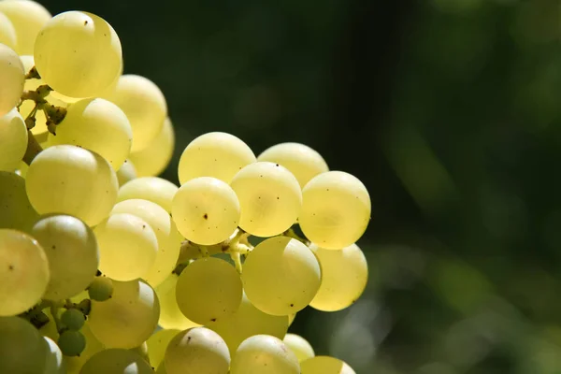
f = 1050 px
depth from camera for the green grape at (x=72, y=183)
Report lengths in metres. Somewhere near 0.181 metres.
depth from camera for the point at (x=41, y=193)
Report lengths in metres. Somewhere near 0.180 metres.
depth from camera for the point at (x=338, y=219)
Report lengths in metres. Somewhere near 0.212 metres.
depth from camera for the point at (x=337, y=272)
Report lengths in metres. Somewhere near 0.222 metres.
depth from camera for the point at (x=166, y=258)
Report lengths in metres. Somewhere near 0.202 metres.
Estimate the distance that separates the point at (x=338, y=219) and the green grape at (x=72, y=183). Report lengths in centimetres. I get 5.7 centimetres.
